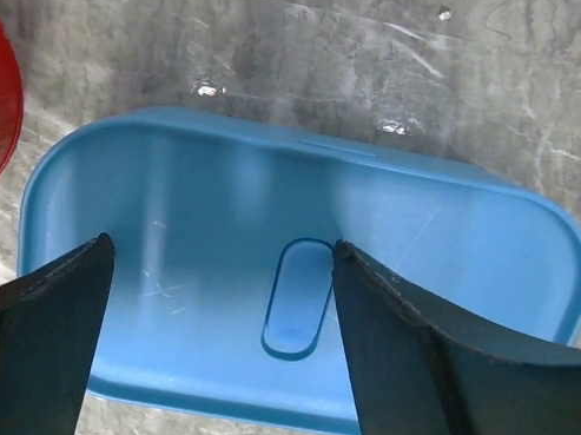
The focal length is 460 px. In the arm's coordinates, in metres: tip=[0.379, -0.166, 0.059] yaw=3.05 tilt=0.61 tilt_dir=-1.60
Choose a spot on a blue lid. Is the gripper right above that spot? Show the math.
Blue lid: pixel (224, 212)
Going straight down, the gripper lands at: (222, 248)
Offset right in the picture ≈ 0.000 m
Offset up in the picture ≈ 0.012 m
Picture right, in the arm's axes = (cos(yaw), sin(yaw)) = (cos(3.05), sin(3.05)) = (-0.996, 0.091)
Picture up, in the arm's axes = (-sin(yaw), cos(yaw)) = (-0.091, -0.996)
Move = offset right * picture right + offset up * picture up = 0.000 * (-0.996, 0.091) + 0.012 * (-0.091, -0.996) = (-0.001, -0.012) m
Goal = tip + move = (0.379, -0.166) + (-0.001, -0.012) = (0.378, -0.178) m
Length of the move = sqrt((-0.001)^2 + (-0.012)^2) = 0.012 m
Lined up (within 0.02 m)? 0.012 < 0.02, so yes
